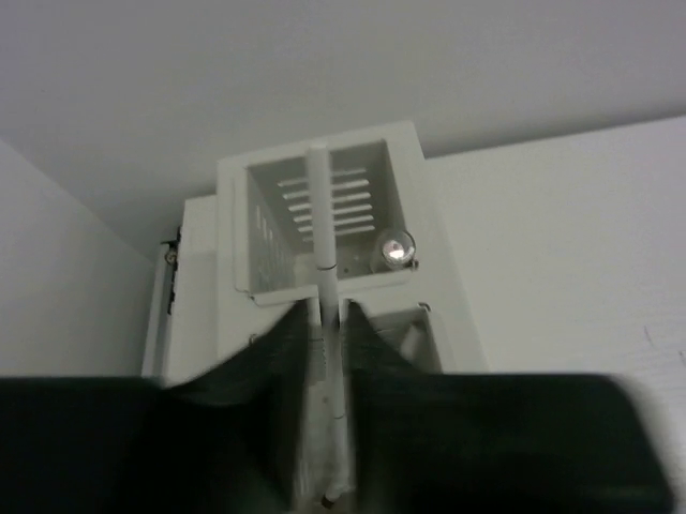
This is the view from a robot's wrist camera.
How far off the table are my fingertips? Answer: 154 millimeters
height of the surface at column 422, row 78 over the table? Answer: 76 millimeters
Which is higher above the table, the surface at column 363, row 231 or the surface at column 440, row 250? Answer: the surface at column 440, row 250
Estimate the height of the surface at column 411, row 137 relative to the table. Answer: 126 millimeters
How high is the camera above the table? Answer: 293 millimeters
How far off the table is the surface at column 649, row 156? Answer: 0 millimeters
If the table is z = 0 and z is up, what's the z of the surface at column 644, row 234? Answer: 0 millimeters
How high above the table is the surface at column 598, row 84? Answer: 43 millimeters
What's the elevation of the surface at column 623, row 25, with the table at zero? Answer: 89 millimeters
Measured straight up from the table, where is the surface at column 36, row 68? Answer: 141 millimeters
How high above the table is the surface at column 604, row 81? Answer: 45 millimeters
